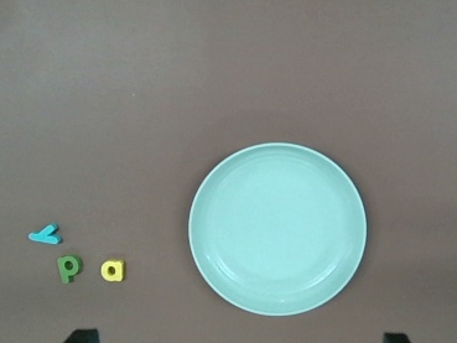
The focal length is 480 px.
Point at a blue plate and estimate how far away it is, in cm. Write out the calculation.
Pixel: (278, 223)
Endpoints: (190, 229), (365, 229)
Apparent size = 365 - 190 = 175 px
Physical size ~ 19.8 cm
Distance = focal length * physical size / apparent size = 480 * 19.8 / 175 = 54.3 cm
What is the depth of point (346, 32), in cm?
53.1
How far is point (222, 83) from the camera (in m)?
0.540
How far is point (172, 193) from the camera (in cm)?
55.8
